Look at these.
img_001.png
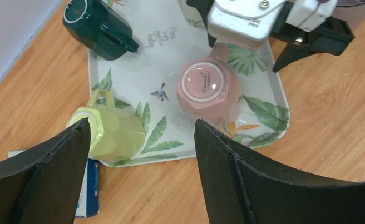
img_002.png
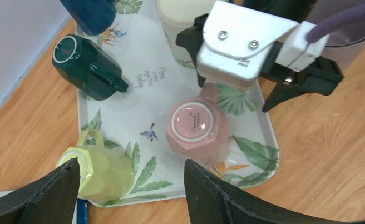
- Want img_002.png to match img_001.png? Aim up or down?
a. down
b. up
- a.
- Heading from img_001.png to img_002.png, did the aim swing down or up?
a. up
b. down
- a.
